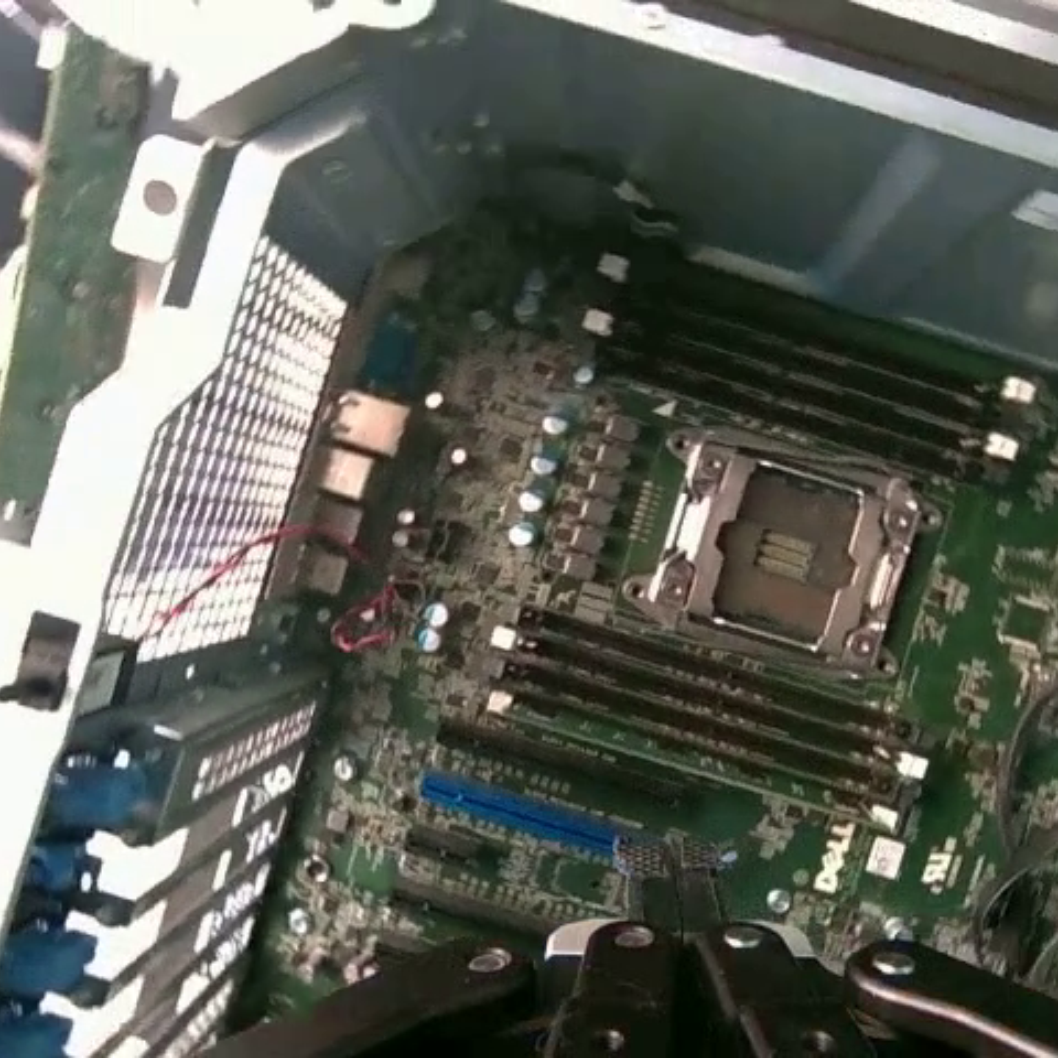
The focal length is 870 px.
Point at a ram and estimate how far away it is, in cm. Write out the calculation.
Position in the image: (56, 263)
Endpoints: (39, 507), (115, 52)
Apparent span = sqrt((115 - 39)^2 + (507 - 52)^2) = 461 px
Physical span: about 14.9 cm
Depth = focal length * physical span / apparent span = 870 * 14.9 / 461 = 28.1 cm
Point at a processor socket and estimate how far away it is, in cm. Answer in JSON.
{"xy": [776, 552], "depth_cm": 31.5}
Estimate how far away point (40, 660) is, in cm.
16.7
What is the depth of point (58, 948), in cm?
19.8
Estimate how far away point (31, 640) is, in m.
0.17
